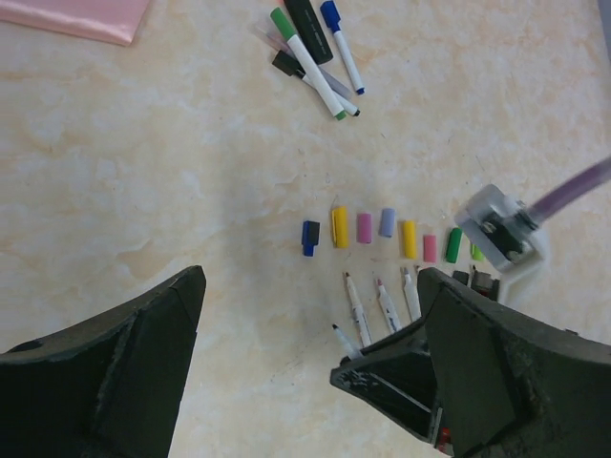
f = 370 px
For alignment with the green cap at <279, 18>, what lateral step should the arm take?
3.4 cm left.
My fingers vs the white pen at <357, 307>: how far apart, left to right?
4.5 cm right.
Project the fingertip-to-white pen at <357, 307> vector onto the approach axis: how long is it?
9.7 cm.
Robot self-check: advance 68 cm in gripper direction; still short of the green cap at <279, 18>?
Nope.
